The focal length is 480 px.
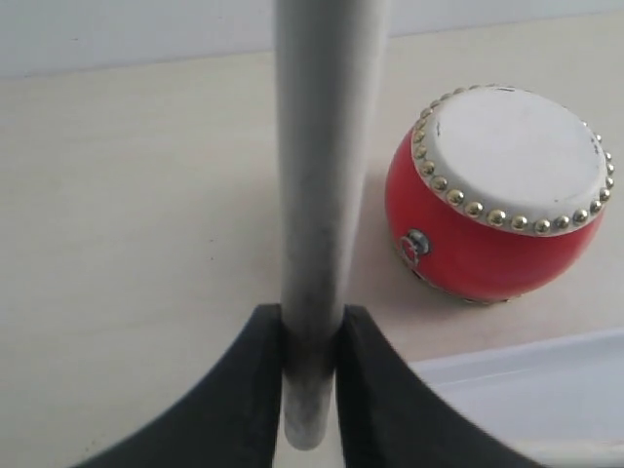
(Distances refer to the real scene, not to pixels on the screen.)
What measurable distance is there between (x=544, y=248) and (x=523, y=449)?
12.4 cm

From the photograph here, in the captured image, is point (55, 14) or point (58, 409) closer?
point (58, 409)

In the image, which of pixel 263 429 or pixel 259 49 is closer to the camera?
pixel 263 429

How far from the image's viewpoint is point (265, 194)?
16.34 inches

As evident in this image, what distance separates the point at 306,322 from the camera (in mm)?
100

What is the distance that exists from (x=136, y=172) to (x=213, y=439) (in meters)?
0.393

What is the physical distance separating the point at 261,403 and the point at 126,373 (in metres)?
0.274

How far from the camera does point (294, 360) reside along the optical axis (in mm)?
108

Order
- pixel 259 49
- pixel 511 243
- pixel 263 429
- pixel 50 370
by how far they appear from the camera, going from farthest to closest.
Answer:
1. pixel 259 49
2. pixel 50 370
3. pixel 511 243
4. pixel 263 429

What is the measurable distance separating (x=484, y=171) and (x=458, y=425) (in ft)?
0.807

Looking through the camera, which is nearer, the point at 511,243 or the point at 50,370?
the point at 511,243

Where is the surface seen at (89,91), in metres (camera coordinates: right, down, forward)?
(-0.224, -0.122, 0.490)

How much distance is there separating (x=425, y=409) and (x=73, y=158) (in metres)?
0.431

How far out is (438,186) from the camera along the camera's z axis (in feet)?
0.971

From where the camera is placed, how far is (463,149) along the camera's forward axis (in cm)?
30.4

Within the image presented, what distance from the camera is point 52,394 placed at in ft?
1.004

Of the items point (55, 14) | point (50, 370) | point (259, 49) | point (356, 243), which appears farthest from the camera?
point (259, 49)

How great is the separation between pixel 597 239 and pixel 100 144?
1.445 feet

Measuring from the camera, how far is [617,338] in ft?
1.124

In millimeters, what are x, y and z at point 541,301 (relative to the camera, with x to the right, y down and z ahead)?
(174, 67, 363)

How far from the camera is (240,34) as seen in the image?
0.529m

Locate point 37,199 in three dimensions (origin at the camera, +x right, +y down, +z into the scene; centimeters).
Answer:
(-22.6, -1.0, 40.2)

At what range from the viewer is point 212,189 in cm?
41.6
